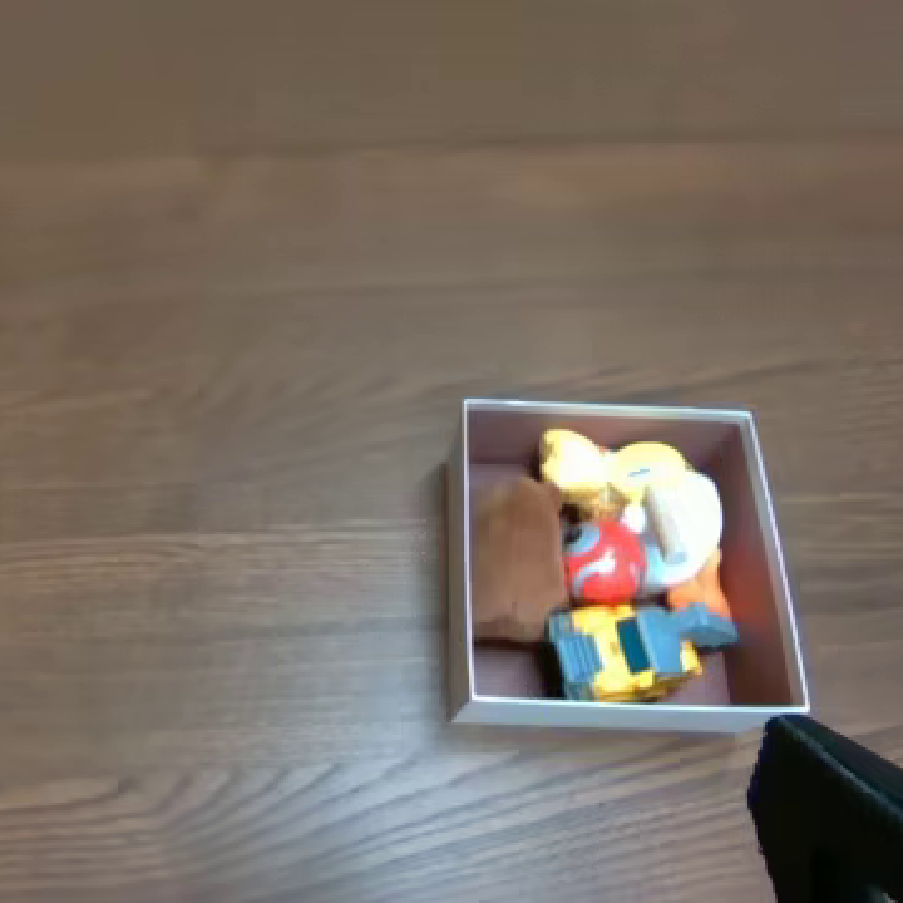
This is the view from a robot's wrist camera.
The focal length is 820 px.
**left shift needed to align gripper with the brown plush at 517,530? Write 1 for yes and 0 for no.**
0

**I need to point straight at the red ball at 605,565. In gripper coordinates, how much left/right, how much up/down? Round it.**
To line the gripper up with the red ball at 605,565 in its own frame, it should move 0.15 m to the right and 0.21 m down.

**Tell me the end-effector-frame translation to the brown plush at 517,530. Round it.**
Go 0.09 m to the right, 0.19 m down and 0.35 m forward.

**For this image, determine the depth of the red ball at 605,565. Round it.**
About 0.50 m.

